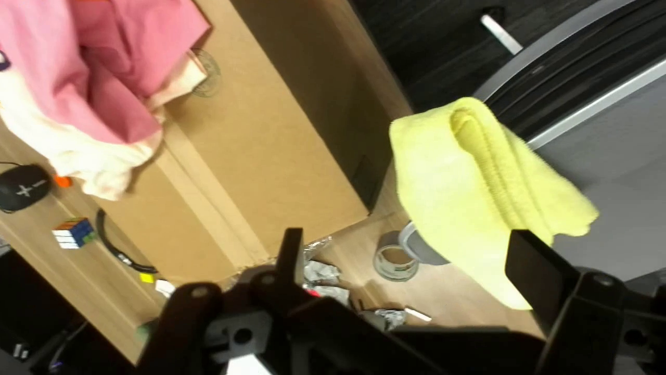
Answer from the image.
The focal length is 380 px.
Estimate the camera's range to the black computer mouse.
35.0 inches

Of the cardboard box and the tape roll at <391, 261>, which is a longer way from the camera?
The tape roll

